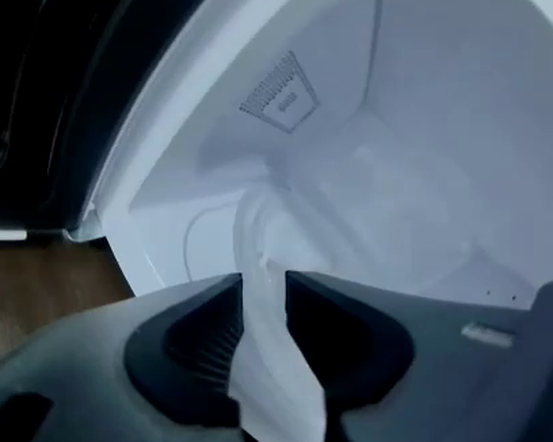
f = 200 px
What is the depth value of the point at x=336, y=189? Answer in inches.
Depth: 11.7 inches.
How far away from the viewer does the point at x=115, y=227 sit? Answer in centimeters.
The point at x=115, y=227 sits about 9.1 centimeters away.
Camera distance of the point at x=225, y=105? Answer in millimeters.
Close to 70 millimeters.
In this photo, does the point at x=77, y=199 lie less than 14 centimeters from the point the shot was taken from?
Yes
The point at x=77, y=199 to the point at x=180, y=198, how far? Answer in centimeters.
Best guess: 5.9 centimeters.
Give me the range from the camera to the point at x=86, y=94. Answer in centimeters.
The camera is 3.8 centimeters from the point at x=86, y=94.
